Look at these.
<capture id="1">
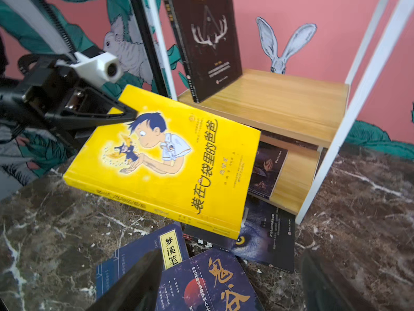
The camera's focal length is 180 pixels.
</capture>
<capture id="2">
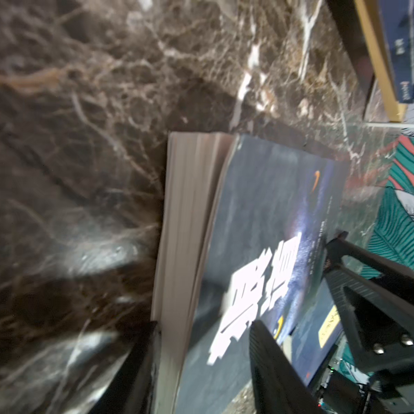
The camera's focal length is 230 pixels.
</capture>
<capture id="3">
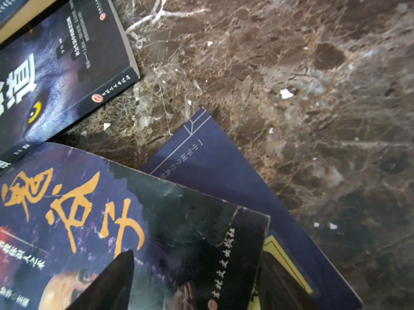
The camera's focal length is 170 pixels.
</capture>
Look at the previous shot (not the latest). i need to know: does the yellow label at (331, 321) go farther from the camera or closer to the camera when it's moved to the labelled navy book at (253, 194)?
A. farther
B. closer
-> B
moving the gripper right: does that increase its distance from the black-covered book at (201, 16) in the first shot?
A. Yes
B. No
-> A
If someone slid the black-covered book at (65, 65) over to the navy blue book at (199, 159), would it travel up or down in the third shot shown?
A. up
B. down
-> B
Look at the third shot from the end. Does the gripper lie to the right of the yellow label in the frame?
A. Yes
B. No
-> A
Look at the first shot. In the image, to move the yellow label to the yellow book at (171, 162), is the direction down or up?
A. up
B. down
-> A
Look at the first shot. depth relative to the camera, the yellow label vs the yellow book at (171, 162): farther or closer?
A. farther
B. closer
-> A
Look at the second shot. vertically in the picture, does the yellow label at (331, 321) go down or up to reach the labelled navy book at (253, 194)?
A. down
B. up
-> B
